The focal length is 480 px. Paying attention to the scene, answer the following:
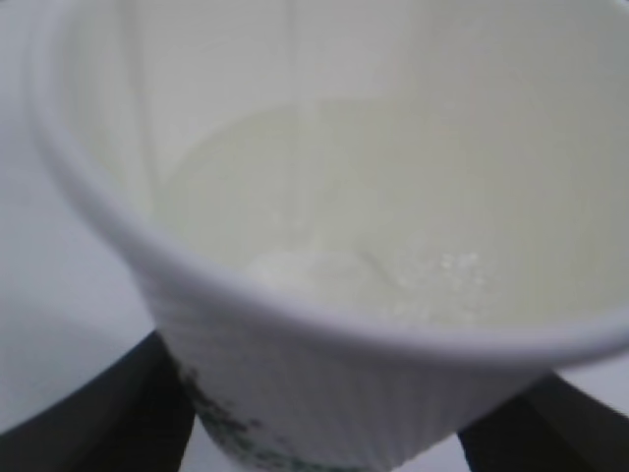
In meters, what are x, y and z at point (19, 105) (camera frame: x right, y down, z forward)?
(-0.212, -0.082, 0.350)

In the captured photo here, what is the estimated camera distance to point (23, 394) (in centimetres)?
19.9

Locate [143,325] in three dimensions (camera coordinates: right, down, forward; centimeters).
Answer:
(-7.9, 4.9, 22.7)

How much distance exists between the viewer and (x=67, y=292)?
0.775ft

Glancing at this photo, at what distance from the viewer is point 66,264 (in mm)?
248

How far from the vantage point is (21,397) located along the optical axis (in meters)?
0.198

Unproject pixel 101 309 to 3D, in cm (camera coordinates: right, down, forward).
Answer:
(-10.1, 4.2, 23.1)

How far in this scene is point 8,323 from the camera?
22.1cm

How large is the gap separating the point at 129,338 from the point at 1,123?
207mm

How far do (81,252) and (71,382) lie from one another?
0.245 ft

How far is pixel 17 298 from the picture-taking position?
231 mm

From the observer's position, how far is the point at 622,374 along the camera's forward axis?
0.233 meters

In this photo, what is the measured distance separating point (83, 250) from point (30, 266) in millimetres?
25

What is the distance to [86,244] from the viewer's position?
0.851ft

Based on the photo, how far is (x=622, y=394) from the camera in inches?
8.86
